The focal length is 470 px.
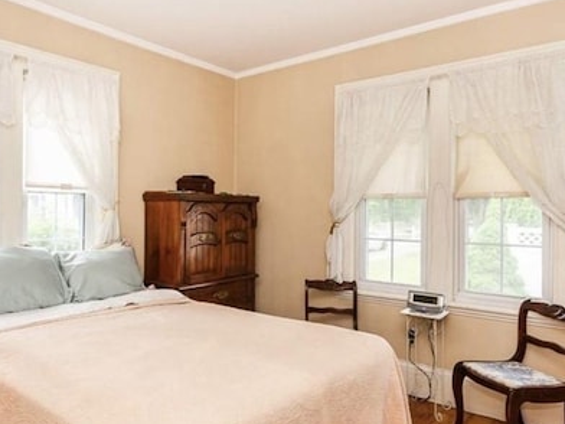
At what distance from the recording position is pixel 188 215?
3.54 meters

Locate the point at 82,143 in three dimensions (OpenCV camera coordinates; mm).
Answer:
(-1412, -485, 3165)

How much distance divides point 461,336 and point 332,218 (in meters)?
1.28

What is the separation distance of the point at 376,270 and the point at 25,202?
2.65 metres

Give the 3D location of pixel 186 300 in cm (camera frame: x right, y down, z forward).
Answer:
(-65, 59, 308)

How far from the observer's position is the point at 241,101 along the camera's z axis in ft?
15.0

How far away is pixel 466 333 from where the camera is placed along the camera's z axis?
11.3 ft

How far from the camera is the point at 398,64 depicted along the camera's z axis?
146 inches

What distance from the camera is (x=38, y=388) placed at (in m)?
1.57

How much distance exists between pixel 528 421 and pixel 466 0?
8.88 ft

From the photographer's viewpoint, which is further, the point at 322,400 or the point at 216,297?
the point at 216,297

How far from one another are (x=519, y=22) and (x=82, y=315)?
3246 millimetres

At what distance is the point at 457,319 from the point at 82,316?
2518mm

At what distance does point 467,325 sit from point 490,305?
0.21 meters

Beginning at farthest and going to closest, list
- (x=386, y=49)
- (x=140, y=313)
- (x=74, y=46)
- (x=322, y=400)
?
(x=386, y=49)
(x=74, y=46)
(x=140, y=313)
(x=322, y=400)

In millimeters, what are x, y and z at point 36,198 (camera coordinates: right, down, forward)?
(-1677, -95, 3012)

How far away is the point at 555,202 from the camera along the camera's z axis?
310 cm

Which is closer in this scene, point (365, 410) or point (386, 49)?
point (365, 410)

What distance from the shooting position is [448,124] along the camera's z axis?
348cm

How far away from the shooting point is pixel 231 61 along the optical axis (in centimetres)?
420

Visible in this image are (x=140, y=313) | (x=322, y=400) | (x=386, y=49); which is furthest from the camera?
(x=386, y=49)

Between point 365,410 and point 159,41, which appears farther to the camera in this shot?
point 159,41

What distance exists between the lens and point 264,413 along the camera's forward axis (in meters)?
1.50
